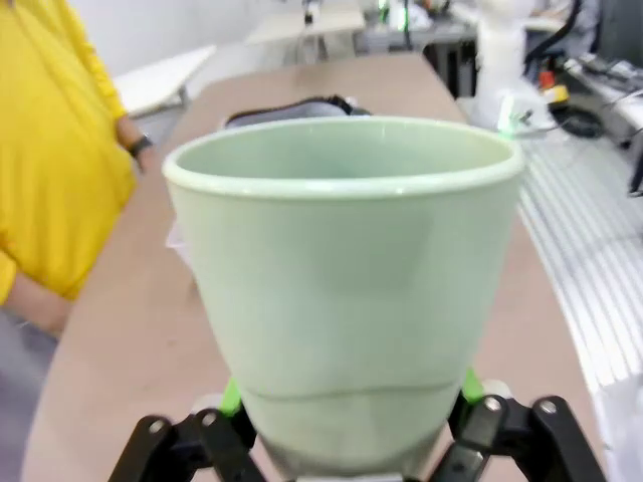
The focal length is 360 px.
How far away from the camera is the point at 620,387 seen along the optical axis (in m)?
0.357

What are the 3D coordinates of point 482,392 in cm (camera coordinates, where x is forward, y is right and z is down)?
(10.4, 5.0, 4.3)

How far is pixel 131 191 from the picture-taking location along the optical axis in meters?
0.621

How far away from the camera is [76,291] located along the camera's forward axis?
518 mm

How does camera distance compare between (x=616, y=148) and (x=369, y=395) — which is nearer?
(x=369, y=395)

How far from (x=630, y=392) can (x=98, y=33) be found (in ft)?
9.518

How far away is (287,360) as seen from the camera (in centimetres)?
7.4

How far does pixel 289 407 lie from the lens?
0.276 ft

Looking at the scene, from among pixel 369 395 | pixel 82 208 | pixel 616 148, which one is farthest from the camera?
pixel 616 148

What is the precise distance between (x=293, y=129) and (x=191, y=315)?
0.324 metres

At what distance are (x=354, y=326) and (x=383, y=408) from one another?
2.9 centimetres

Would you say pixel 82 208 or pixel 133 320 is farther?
pixel 82 208

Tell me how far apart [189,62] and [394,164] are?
142.2 centimetres

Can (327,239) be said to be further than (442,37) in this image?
No

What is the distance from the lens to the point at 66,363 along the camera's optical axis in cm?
35.9

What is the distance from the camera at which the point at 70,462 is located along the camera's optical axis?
273mm

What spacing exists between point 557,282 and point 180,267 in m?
0.559

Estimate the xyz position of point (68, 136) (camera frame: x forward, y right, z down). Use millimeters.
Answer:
(462, -420, -199)

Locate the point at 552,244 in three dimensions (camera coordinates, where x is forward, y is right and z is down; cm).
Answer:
(55.2, 39.1, -2.4)

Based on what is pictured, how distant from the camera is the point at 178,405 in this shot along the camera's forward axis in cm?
31.4

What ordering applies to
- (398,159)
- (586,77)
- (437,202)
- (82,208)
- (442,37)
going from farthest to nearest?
(442,37), (586,77), (82,208), (398,159), (437,202)

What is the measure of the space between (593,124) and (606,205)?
336 mm

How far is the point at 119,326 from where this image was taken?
38.7 centimetres
